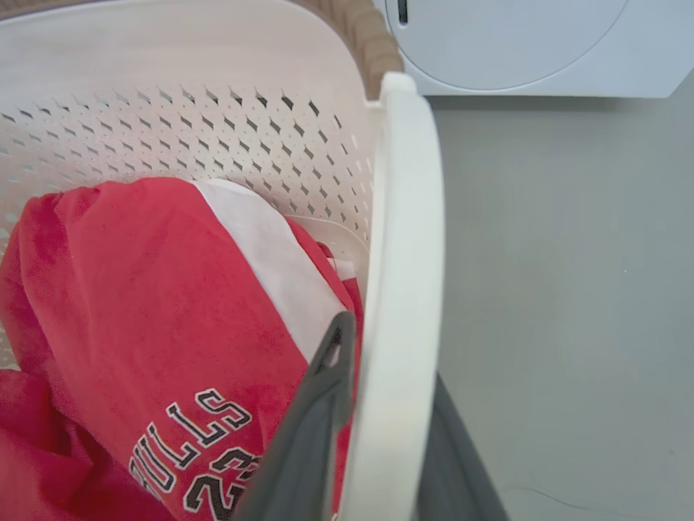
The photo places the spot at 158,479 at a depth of 137 mm.
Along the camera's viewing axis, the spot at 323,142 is 157 mm out.
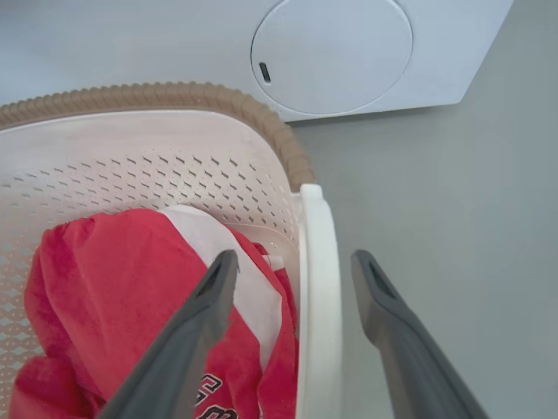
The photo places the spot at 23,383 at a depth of 180 mm.
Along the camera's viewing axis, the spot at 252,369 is 165 mm out.
